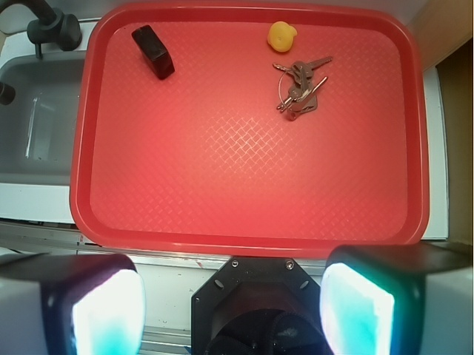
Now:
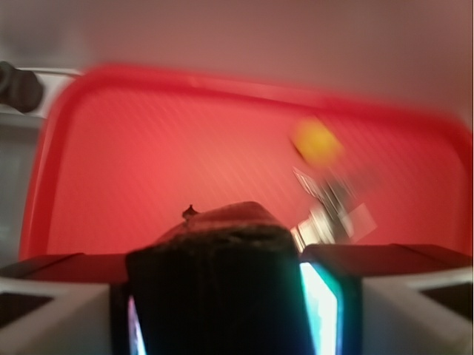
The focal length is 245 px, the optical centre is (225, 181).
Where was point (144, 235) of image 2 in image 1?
[167, 118]
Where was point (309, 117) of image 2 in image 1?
[277, 23]
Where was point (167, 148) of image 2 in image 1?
[177, 56]
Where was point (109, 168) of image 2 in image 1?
[137, 75]
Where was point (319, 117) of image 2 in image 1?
[285, 22]
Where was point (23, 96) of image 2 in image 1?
[70, 30]
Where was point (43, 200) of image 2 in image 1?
[90, 102]
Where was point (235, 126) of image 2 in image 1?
[224, 35]
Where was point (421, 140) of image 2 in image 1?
[364, 32]
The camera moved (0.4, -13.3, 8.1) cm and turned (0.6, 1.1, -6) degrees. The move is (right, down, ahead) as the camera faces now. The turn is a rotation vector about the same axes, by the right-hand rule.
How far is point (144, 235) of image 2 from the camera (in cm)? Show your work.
Match in image 1: (167, 118)
Lens distortion: small
Without the rotation = (167, 118) rotated by (-0.6, -1.1, 6) degrees = (169, 114)
Parallax in y = 114 - 235 = -121 px
Pixels from centre = 114 - 181 = -67 px
Depth = (focal length · move down - pixels from centre · move ahead) / parallax = (245 · (-13.3) - (-67) · 8.1) / (-121) = (-3258.5 - (-542.7)) / (-121) = -2715.8 / (-121) = 22.4 cm
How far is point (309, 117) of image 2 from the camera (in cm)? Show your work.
Match in image 1: (277, 23)
Lens distortion: too large to triangulate
Estimated depth ≈ 22.8 cm
